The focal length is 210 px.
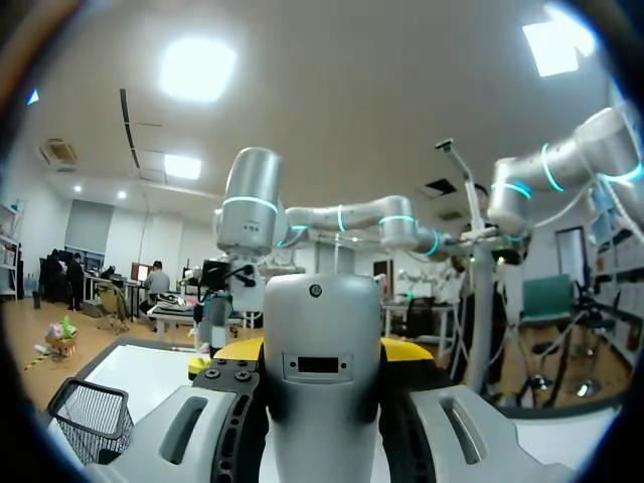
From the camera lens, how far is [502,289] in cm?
73.5

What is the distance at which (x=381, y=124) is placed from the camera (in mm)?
1906

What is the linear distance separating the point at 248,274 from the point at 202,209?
4.526m

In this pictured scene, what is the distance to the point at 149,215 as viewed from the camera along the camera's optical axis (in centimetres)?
350.0

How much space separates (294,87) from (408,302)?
3.249 meters

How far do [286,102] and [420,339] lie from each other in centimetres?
366.3

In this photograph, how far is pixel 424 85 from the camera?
1.292 meters

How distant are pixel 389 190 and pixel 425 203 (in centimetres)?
83.8

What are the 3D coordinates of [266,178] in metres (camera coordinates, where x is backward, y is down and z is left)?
(-0.340, -0.120, 0.104)

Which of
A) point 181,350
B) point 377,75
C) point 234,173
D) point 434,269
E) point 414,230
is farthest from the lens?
point 434,269

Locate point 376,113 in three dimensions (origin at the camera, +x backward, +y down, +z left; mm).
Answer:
(-1754, -1338, -487)

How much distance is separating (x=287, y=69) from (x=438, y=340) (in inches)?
152.75

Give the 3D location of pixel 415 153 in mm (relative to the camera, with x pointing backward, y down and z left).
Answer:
(-2294, -1183, -1086)

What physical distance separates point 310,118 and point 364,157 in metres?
0.928

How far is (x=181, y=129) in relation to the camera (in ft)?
5.830

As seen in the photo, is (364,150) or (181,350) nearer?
(181,350)

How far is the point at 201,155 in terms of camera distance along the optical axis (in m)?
2.358

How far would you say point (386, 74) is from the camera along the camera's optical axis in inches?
50.23

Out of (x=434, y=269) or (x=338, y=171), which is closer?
(x=338, y=171)

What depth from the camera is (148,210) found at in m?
3.523

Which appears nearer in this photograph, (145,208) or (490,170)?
(490,170)

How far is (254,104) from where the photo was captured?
5.407 ft

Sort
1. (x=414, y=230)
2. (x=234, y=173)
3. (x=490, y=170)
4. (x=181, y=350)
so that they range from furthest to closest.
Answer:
(x=490, y=170) → (x=414, y=230) → (x=181, y=350) → (x=234, y=173)
